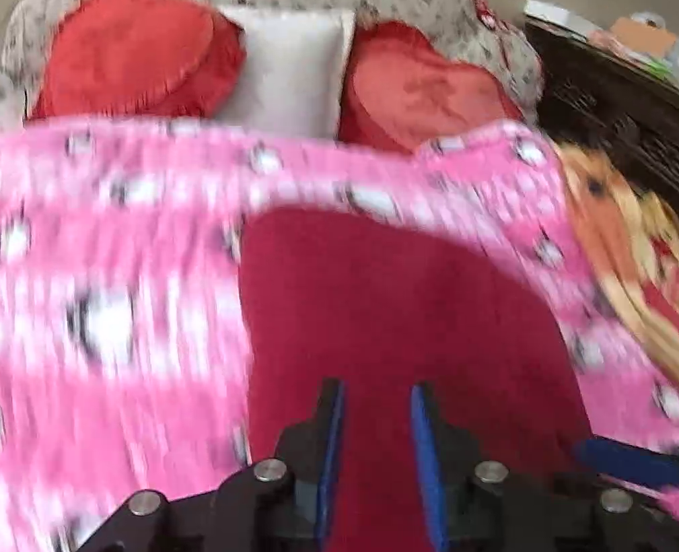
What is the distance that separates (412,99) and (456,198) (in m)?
0.463

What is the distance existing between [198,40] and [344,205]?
455 millimetres

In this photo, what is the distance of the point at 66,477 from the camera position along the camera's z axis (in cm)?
17.1

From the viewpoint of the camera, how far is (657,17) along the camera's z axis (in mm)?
994

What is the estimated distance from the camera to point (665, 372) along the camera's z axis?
0.314 m

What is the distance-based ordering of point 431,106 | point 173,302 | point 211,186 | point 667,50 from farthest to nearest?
1. point 667,50
2. point 431,106
3. point 211,186
4. point 173,302

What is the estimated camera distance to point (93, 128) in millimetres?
368

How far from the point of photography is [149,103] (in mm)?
545

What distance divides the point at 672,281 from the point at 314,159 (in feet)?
1.547

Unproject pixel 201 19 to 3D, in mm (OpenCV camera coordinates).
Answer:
(-231, -411, 547)

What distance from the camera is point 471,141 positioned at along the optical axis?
51.9 centimetres

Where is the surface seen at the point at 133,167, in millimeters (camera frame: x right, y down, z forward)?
(-190, -99, 335)

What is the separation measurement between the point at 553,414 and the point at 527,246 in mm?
316

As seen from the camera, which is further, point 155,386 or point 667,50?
point 667,50

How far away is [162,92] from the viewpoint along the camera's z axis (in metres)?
0.547

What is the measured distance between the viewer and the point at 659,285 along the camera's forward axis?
0.404 m

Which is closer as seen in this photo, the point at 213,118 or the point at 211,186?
the point at 211,186

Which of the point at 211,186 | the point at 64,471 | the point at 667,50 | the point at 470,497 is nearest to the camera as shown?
the point at 470,497

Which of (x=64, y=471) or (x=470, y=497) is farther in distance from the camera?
(x=64, y=471)

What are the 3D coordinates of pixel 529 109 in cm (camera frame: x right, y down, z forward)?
(50.4, -45.7, 96.7)

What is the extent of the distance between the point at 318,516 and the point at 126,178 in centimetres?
33.5

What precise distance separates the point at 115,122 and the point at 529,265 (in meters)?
0.501

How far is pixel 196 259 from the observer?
0.254 metres
